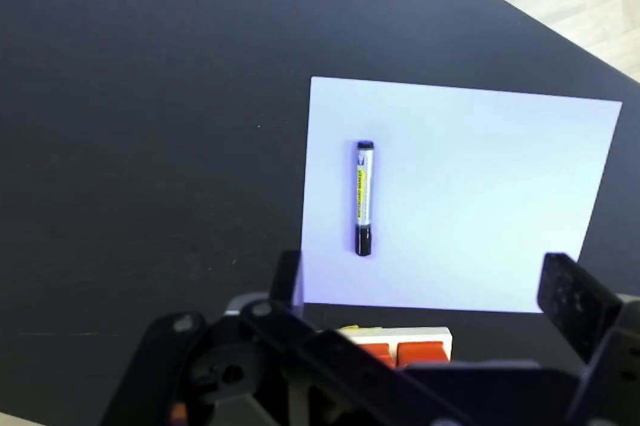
breadth of the purple mat:
329 mm
Distance (the black table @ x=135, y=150, the purple mat @ x=471, y=180):
359 mm
the purple mat z distance from camera:
486 mm
